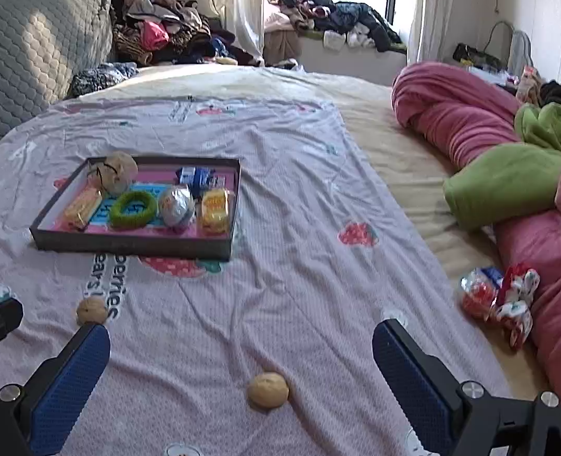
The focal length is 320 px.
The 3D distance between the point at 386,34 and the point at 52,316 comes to 314.9cm.
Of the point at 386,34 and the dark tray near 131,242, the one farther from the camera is the point at 386,34.
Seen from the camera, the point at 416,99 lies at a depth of 82.8cm.
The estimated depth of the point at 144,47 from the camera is 151.3cm.
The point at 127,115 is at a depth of 76.7cm.
